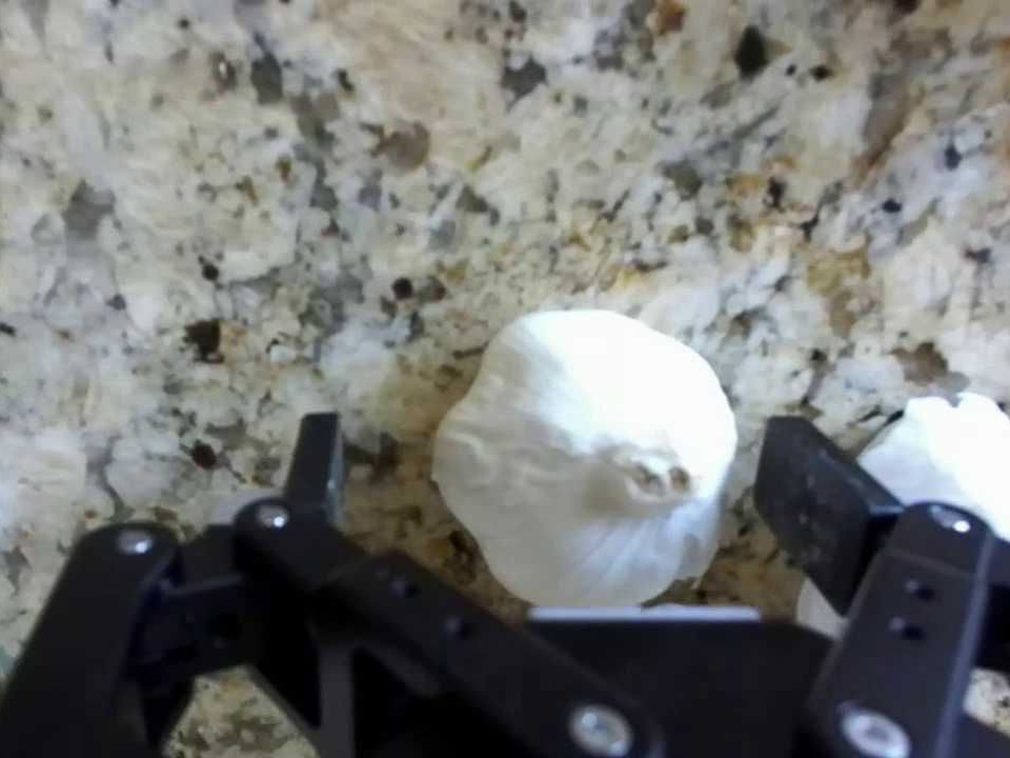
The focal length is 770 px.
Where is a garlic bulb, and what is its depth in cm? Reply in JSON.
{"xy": [584, 458], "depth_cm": 13.4}
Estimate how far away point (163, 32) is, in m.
0.155
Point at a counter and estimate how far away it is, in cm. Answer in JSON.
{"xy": [47, 253], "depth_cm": 16.9}
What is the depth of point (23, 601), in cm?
19.7
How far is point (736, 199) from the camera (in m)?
0.160
